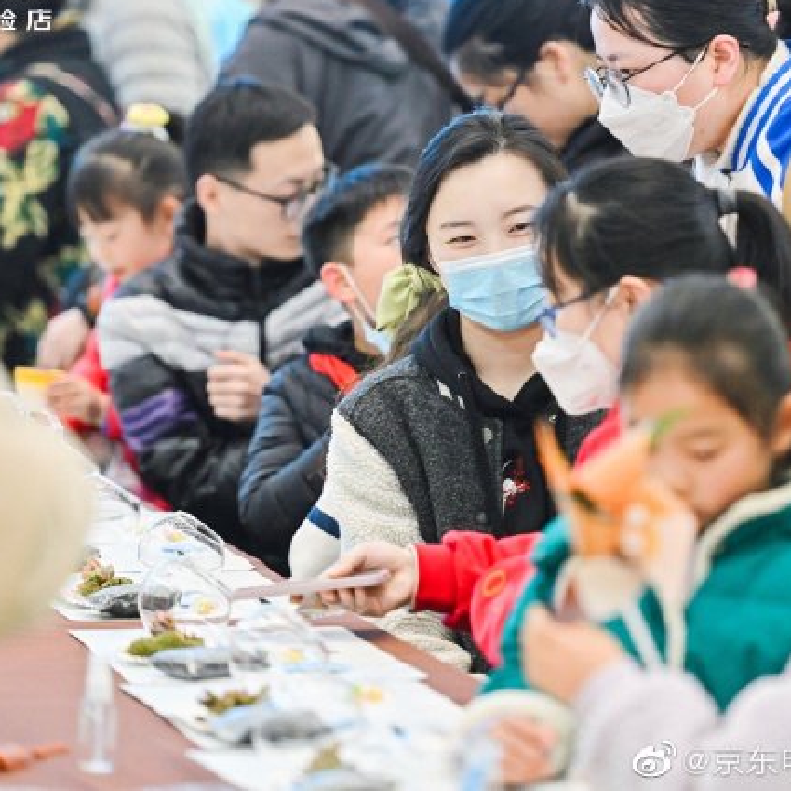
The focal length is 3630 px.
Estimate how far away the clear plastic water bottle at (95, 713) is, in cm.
356.6
